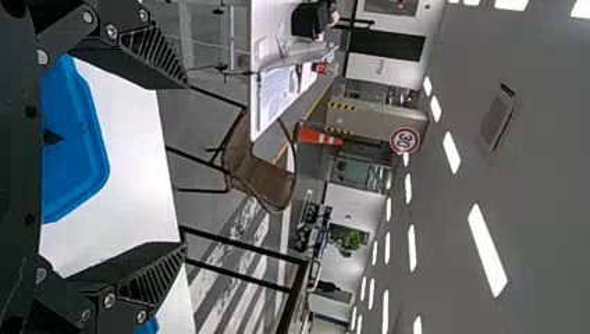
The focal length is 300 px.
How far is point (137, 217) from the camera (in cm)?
52.1
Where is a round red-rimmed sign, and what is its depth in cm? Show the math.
Pixel: (404, 139)
Opposite edges: (390, 139), (419, 139)
Size in the image = 419 − 390 = 29 px
Real size ≈ 45.7 cm
Depth = focal length × real size ÷ size in the image = 300 × 45.7 ÷ 29 = 472.8 cm
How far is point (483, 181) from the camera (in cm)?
388.5
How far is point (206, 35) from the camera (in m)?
1.87
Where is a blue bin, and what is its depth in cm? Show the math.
Pixel: (77, 170)
Opposite edges: (75, 68), (75, 208)
Size in the image = 208 − 68 = 140 px
Real size ≈ 14.0 cm
Depth = focal length × real size ÷ size in the image = 300 × 14.0 ÷ 140 = 30.0 cm
